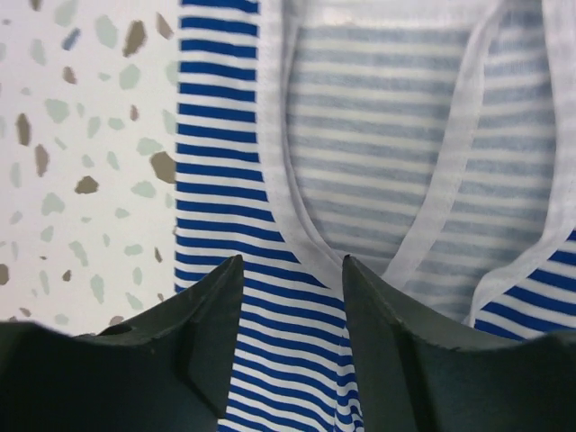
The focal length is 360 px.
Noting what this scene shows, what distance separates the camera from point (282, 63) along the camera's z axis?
0.541 feet

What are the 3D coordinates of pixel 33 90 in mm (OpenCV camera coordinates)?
(-163, -82, 217)

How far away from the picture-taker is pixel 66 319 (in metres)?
0.25

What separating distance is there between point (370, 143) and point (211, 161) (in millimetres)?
83

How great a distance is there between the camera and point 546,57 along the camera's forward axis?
0.434ft

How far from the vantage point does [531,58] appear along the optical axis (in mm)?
134

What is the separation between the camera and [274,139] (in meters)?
0.17

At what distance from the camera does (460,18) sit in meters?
0.14

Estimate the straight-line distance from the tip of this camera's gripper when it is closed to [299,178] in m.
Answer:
0.04

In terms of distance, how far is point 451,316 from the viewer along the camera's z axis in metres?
0.16

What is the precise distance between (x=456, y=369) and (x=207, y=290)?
0.07 meters

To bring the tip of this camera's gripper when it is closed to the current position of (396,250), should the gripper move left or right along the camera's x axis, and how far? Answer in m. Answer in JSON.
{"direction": "right", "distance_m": 0.048}

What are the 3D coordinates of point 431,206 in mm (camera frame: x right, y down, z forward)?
(60, -7, 155)

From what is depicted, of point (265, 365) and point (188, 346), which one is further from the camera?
point (265, 365)

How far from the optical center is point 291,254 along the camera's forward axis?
0.593ft

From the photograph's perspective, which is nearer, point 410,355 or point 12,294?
point 410,355

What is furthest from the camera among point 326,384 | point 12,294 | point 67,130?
point 12,294

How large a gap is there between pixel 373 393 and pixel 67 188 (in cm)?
22.0

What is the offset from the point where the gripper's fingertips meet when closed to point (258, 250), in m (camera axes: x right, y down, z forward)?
(-0.018, -0.003, 0.037)

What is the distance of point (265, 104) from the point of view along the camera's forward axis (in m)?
0.17

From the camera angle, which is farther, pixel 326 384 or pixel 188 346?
pixel 326 384

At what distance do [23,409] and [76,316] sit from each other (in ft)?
0.80

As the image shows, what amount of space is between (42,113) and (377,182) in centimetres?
20.9

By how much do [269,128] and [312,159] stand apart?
2.6 centimetres

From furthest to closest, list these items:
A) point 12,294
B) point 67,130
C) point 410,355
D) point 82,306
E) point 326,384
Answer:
point 12,294 > point 82,306 > point 67,130 > point 326,384 > point 410,355

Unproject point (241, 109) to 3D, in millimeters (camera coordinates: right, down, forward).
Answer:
(-27, -56, 175)

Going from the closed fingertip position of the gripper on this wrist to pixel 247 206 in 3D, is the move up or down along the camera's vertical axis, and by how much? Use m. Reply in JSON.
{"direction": "up", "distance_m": 0.026}
